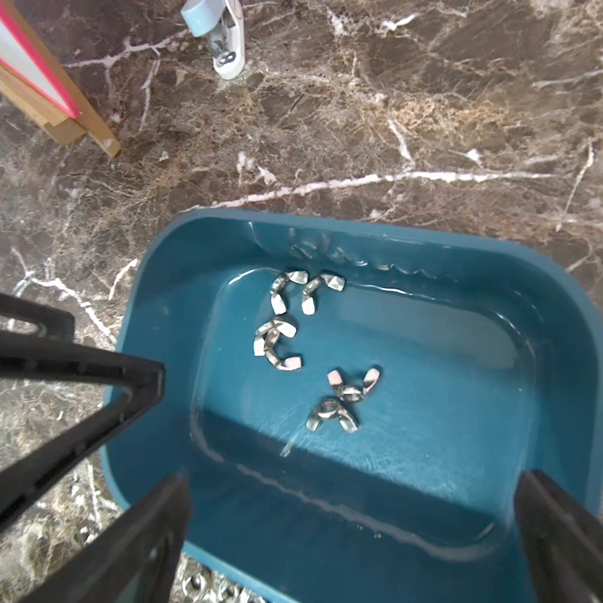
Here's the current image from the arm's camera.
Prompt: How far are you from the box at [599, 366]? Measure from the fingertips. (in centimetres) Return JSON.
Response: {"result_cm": 10.3}

